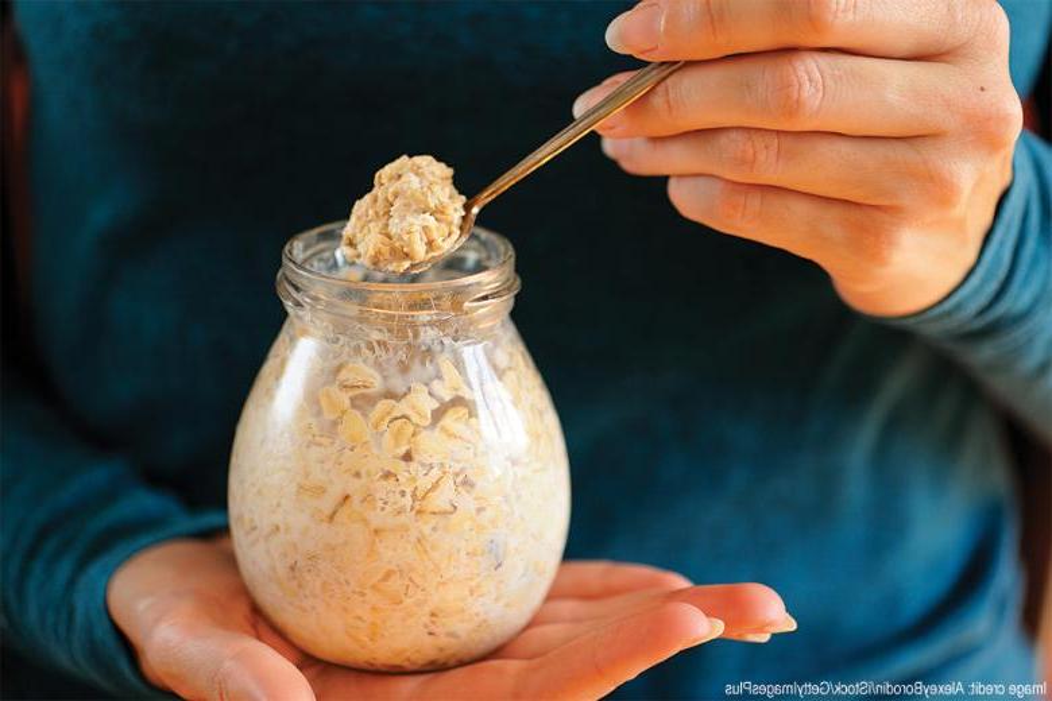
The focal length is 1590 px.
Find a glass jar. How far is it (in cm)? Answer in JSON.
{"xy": [399, 463], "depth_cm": 39.3}
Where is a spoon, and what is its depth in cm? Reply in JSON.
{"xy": [557, 147], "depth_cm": 40.0}
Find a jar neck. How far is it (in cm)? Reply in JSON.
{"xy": [398, 295], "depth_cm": 39.6}
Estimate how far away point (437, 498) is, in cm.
39.5
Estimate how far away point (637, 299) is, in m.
0.51
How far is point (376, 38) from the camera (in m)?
0.48
